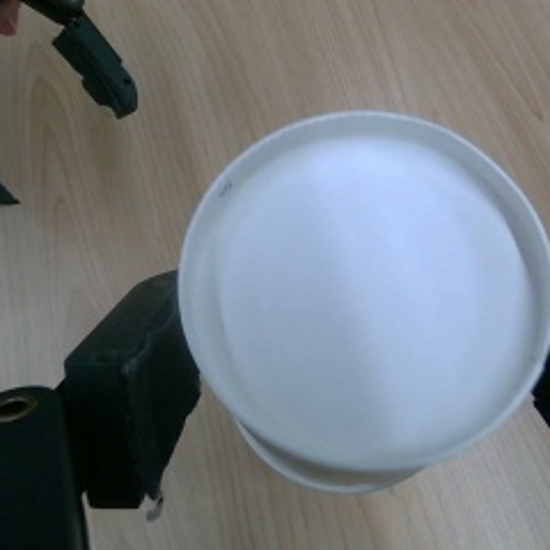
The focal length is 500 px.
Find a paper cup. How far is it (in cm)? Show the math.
Position in the image: (370, 285)
Opposite edges: (287, 129), (450, 455)
Size in pixels = √((450 − 287)² + (455 − 129)²) = 364 px
Real size ≈ 5.6 cm
Depth = focal length × real size ÷ size in pixels = 500 × 5.6 ÷ 364 = 7.7 cm
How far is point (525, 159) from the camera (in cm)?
28.4
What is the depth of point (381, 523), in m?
0.23
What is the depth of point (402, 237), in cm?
8.1
